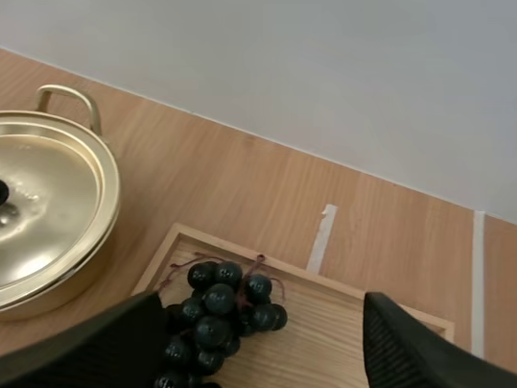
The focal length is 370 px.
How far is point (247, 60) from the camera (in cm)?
35.2
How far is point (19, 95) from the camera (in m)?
0.403
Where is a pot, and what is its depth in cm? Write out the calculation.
Position in the image: (57, 169)
Opposite edges: (58, 85), (58, 305)
Apparent span = 305 - 85 = 220 px
True span ≈ 17.6 cm
Distance = focal length · true span / apparent span = 370 · 17.6 / 220 = 29.6 cm
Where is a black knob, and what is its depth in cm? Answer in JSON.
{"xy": [1, 188], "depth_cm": 25.7}
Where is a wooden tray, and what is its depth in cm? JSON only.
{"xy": [295, 378], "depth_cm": 29.0}
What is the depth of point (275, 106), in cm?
38.8
